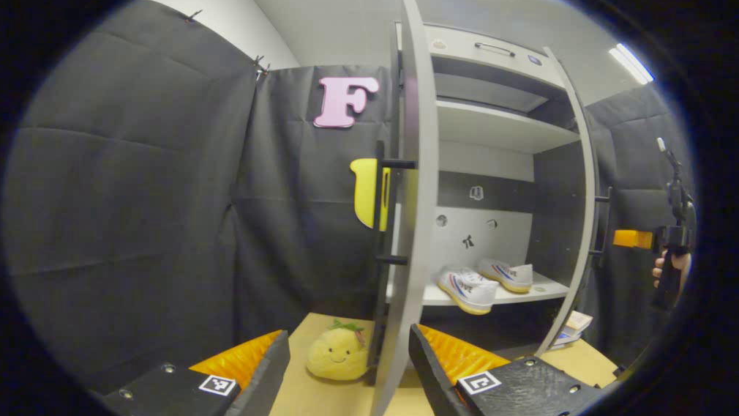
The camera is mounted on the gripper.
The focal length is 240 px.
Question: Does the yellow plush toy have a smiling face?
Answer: Yes, the yellow plush toy has a smiling face.

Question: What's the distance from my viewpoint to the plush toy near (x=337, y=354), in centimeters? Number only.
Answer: 53.5

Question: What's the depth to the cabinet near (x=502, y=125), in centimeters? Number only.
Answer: 49.8

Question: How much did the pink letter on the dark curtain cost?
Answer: I can't tell from the photo how much the pink letter cost.

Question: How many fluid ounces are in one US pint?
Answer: There are 16 US fluid ounces in one US pint.

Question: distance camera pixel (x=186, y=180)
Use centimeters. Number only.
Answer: 64.3

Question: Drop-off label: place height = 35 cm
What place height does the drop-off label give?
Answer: The drop-off label gives a place height of 35 cm.

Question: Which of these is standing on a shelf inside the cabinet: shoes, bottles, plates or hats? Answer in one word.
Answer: Shoes

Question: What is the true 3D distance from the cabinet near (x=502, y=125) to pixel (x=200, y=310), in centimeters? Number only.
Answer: 121.9

